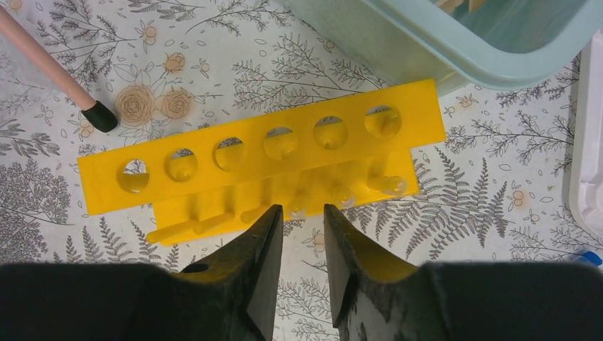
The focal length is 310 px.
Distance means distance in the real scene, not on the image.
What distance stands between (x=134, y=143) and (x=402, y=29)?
0.25 meters

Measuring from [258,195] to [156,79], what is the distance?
0.481 ft

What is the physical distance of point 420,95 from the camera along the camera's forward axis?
0.18 m

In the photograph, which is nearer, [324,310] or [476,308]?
[476,308]

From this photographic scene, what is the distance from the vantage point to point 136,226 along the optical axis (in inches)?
11.17

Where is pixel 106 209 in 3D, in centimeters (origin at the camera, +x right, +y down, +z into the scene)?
(-12.5, 2.2, 19.2)

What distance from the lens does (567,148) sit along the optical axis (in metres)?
0.27

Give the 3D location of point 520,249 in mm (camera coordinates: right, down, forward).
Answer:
(188, 66, 265)

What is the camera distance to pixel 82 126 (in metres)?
0.29

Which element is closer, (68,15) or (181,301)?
(181,301)

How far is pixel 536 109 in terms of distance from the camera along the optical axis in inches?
10.51

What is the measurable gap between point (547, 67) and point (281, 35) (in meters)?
0.21

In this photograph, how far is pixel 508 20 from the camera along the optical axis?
0.697 feet

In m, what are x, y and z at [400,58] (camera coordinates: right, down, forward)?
(0.060, -0.072, 0.190)

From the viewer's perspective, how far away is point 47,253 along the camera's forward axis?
11.33 inches

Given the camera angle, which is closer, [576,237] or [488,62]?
[488,62]

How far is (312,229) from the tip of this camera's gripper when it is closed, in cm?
13.0

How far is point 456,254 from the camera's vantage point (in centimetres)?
26.8

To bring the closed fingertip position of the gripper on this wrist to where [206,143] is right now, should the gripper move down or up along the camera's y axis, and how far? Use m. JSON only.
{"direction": "up", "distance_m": 0.037}

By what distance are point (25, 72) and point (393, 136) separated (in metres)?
0.35

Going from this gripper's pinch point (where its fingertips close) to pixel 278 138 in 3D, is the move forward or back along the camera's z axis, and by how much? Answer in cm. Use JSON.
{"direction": "forward", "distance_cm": 4.7}

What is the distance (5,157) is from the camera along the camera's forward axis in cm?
29.2

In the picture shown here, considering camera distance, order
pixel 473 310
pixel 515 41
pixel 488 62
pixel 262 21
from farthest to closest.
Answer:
pixel 262 21 > pixel 515 41 > pixel 488 62 > pixel 473 310

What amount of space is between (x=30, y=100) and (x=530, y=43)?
1.301ft

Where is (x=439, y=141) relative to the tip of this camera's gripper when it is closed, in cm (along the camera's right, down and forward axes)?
(8.1, -3.8, 3.2)

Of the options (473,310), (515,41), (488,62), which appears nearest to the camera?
(473,310)

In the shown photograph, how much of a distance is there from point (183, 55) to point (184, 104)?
0.153 ft
